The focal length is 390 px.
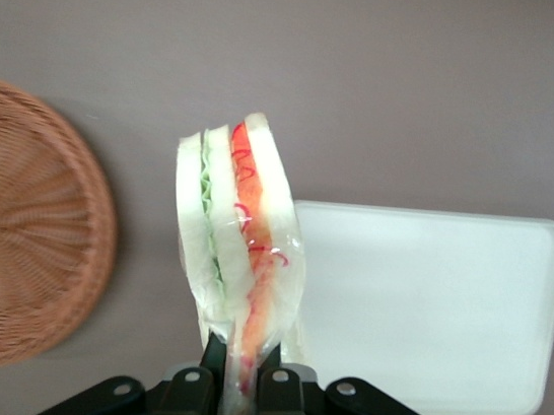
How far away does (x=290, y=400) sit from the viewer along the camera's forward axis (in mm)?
103

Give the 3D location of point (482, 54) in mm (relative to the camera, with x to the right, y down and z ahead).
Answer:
(243, -181, 468)

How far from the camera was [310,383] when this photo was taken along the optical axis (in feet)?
0.396

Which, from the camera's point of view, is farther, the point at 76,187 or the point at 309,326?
the point at 309,326

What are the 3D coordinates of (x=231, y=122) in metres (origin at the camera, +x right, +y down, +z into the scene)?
(-0.051, -0.096, 0.448)

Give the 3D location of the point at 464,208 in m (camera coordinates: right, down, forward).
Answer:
(0.231, 0.001, 0.484)

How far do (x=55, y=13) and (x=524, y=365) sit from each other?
0.704 m

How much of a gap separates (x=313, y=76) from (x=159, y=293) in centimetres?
30.7

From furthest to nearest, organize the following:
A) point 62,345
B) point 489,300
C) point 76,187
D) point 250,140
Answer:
1. point 489,300
2. point 62,345
3. point 76,187
4. point 250,140

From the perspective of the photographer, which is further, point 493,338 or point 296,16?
point 493,338

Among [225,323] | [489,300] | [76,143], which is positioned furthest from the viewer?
[489,300]

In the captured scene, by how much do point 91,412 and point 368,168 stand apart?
414 millimetres

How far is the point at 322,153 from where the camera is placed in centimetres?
46.2

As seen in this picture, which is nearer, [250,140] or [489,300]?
[250,140]

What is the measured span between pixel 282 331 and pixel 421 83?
412 mm

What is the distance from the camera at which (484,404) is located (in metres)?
0.511

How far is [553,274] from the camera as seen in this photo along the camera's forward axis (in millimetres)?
501

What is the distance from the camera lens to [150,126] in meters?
0.440

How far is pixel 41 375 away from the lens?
0.454 m

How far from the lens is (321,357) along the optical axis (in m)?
0.483

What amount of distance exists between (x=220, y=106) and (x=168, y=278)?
207mm

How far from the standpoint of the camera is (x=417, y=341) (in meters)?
0.493

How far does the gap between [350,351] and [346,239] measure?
0.142 metres
